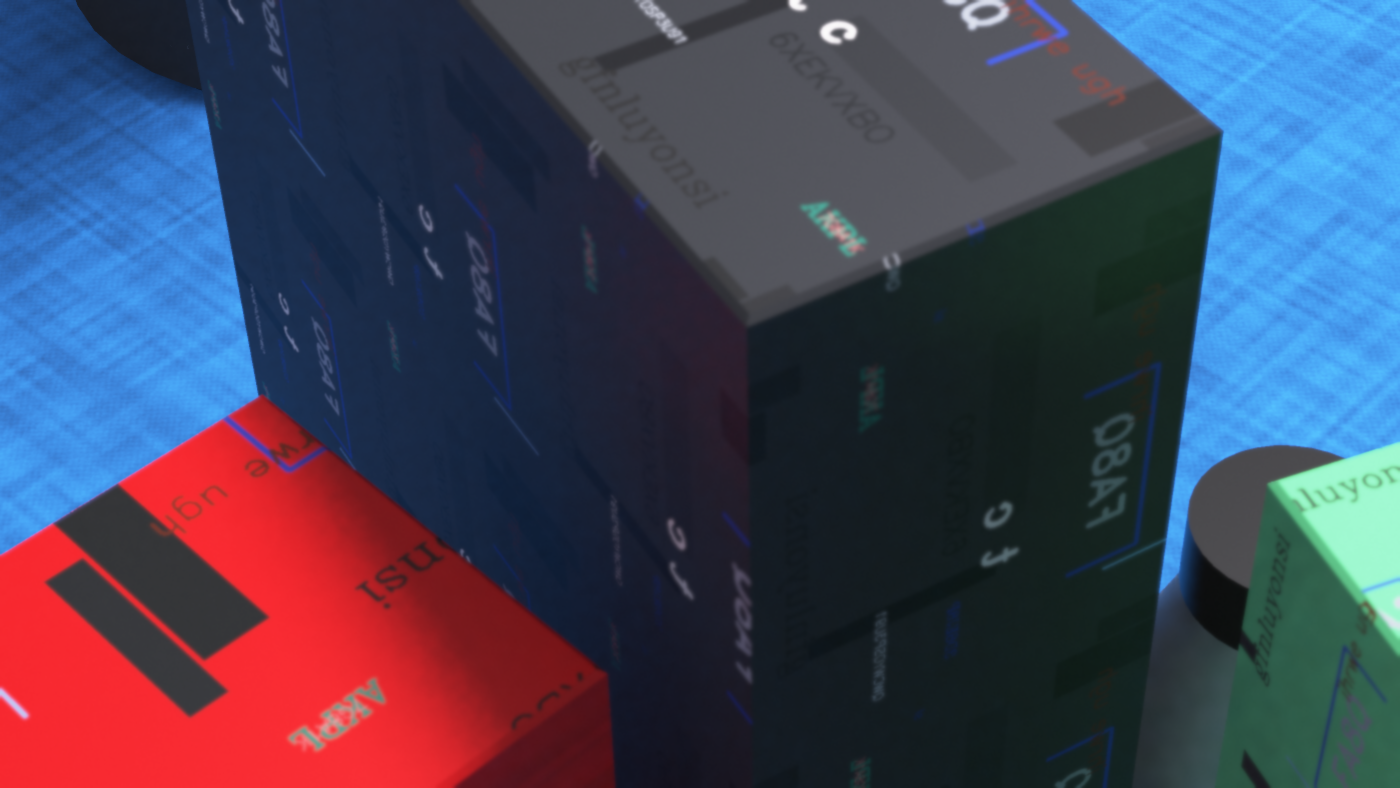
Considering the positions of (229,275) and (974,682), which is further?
(229,275)

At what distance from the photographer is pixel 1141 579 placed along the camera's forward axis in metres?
0.34

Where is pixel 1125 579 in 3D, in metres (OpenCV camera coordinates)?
(0.051, 0.022, 0.334)

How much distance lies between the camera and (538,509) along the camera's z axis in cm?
35.4

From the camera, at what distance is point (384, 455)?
1.360ft

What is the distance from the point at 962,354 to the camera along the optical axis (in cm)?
29.0

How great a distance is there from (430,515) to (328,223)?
0.04 meters

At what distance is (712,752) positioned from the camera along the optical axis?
0.33 metres

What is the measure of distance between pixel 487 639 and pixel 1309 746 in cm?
9.3

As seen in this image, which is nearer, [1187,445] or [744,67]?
[744,67]

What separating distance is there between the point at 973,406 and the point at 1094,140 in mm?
31

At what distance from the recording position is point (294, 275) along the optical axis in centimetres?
42.3

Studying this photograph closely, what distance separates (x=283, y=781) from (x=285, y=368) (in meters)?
0.16

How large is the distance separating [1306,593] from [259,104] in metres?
0.18

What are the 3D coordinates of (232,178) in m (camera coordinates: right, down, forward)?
(-0.073, -0.034, 0.435)

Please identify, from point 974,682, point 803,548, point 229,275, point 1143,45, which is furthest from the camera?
point 1143,45

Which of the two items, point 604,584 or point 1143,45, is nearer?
point 604,584

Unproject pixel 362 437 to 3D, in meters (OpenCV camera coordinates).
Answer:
(-0.051, 0.007, 0.422)

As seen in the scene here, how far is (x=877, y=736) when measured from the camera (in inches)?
12.86

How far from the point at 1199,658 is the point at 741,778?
0.318 ft

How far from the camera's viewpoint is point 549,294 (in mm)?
319

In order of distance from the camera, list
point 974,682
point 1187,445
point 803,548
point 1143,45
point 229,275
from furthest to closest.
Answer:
point 1143,45 → point 229,275 → point 1187,445 → point 974,682 → point 803,548

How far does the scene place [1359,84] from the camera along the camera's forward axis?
652 mm
